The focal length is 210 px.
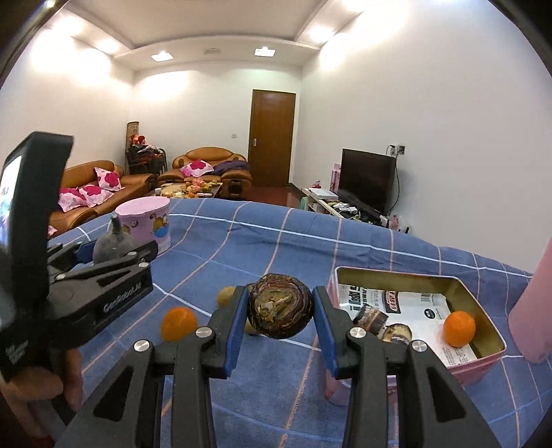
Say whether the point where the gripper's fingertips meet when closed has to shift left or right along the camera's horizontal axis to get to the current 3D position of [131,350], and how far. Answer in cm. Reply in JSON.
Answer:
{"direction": "left", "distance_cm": 5.7}

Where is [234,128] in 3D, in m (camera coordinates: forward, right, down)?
(3.742, -0.862, -2.155)

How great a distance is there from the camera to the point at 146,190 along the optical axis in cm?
275.3

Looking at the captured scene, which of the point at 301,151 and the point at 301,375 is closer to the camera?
the point at 301,375

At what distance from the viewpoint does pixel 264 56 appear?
296.2 centimetres

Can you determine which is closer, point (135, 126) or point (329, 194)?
point (329, 194)

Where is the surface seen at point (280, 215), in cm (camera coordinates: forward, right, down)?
(35.7, 0.4, -3.7)

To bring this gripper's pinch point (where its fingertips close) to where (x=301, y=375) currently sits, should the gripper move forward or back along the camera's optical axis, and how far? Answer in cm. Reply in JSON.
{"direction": "forward", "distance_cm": 2.8}

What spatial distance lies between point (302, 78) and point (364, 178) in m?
3.36

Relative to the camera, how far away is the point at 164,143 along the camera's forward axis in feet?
11.57

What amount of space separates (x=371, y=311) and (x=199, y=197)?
6.094 ft

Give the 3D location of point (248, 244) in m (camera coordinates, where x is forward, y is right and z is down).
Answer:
(0.341, -0.048, 0.012)

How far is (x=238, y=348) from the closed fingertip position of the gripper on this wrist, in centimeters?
5.2

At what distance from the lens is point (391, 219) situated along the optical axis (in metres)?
1.36

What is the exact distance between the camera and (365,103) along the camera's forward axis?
5.570ft

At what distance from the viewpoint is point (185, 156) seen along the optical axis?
3451 mm

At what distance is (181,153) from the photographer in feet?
12.13

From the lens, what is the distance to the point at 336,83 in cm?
221.5

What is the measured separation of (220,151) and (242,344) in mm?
3943

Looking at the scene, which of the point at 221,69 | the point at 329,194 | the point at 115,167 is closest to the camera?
the point at 329,194

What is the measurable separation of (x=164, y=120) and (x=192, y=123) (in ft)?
2.08

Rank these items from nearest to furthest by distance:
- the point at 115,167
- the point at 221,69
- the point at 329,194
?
the point at 329,194 < the point at 115,167 < the point at 221,69

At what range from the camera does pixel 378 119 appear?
1.56 m

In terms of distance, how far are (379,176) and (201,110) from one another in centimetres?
366.8

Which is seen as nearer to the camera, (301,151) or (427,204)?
(427,204)

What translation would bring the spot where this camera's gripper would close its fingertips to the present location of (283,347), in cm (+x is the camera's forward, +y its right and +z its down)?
(5.7, 0.4, 7.0)

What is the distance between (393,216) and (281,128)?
133.11 inches
